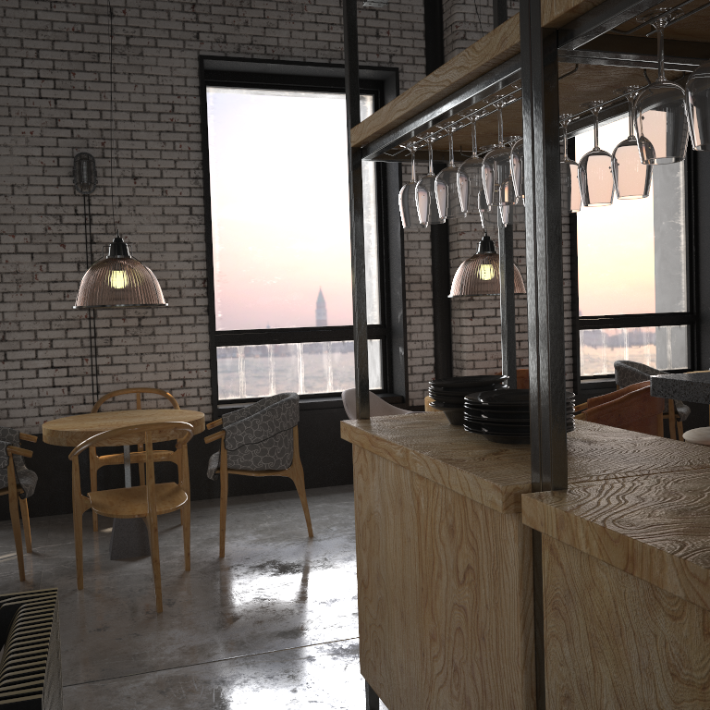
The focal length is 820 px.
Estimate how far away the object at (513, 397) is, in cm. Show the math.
Endpoints: (466, 397), (574, 397)
Actual size ≈ 30.5 cm
Size in pixels = 574 - 466 = 108 px
Distance from the camera = focal length · actual size / size in pixels = 820 · 30.5 / 108 = 231.6 cm
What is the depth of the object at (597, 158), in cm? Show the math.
Endpoints: (593, 101), (603, 206)
Actual size ≈ 28.0 cm
Size in pixels = √((603 - 593)² + (206 - 101)²) = 105 px
Distance from the camera = focal length · actual size / size in pixels = 820 · 28.0 / 105 = 218.7 cm
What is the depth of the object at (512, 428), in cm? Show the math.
Endpoints: (463, 426), (574, 426)
Actual size ≈ 31.1 cm
Size in pixels = 574 - 463 = 111 px
Distance from the camera = focal length · actual size / size in pixels = 820 · 31.1 / 111 = 229.7 cm
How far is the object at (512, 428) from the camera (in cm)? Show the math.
Endpoints: (463, 427), (574, 426)
Actual size ≈ 31.1 cm
Size in pixels = √((574 - 463)² + (427 - 426)²) = 111 px
Distance from the camera = focal length · actual size / size in pixels = 820 · 31.1 / 111 = 229.7 cm
